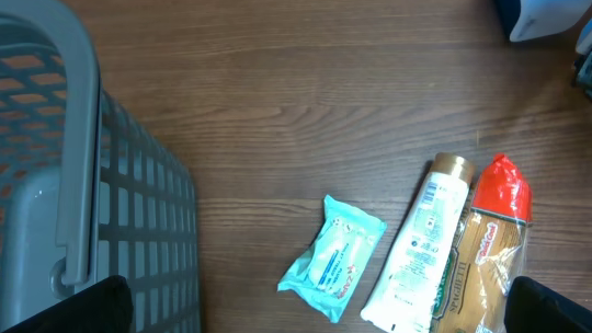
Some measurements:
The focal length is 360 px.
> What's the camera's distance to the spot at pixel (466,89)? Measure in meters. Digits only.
0.455
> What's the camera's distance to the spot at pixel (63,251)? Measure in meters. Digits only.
0.451
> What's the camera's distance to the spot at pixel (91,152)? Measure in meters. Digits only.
0.184
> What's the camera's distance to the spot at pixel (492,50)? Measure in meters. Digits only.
0.462
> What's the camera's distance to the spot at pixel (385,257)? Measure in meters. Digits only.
0.422
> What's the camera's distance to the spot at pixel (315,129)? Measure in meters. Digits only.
0.467
